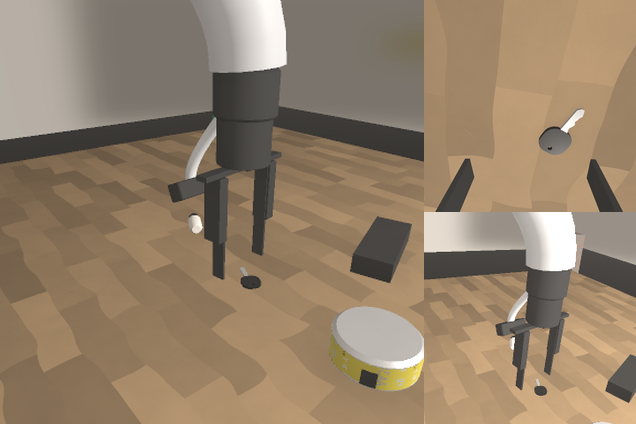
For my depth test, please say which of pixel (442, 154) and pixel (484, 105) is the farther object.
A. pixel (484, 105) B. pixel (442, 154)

B. pixel (442, 154)

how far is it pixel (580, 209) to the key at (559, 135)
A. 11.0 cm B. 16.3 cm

A. 11.0 cm

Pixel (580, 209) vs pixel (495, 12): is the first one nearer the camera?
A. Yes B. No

B. No

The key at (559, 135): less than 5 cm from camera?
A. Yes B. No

B. No

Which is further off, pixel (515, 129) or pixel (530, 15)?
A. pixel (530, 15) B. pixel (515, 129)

B. pixel (515, 129)

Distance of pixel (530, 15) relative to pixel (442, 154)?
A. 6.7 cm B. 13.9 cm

B. 13.9 cm

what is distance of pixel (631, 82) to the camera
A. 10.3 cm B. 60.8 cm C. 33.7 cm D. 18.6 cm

A. 10.3 cm

